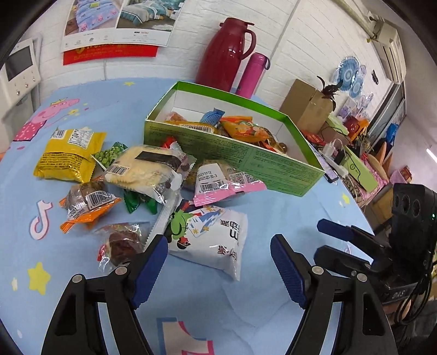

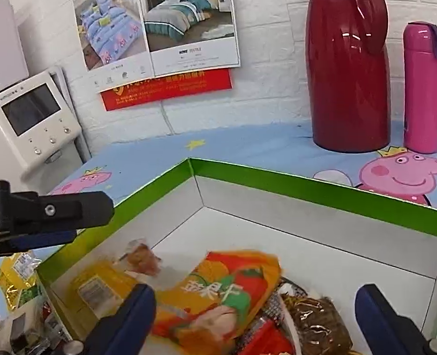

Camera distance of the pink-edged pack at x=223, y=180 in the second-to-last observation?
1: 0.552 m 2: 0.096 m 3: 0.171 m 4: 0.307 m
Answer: 3
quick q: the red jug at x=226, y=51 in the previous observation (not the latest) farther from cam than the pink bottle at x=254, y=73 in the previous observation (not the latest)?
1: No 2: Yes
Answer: 1
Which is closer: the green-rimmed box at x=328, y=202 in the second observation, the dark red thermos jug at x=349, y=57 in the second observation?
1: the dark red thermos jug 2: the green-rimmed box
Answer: 2
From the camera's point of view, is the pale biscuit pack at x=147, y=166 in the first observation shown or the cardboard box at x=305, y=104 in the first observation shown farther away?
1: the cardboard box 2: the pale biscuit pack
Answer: 1
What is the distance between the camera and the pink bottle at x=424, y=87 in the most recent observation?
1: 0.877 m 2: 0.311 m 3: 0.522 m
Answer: 2
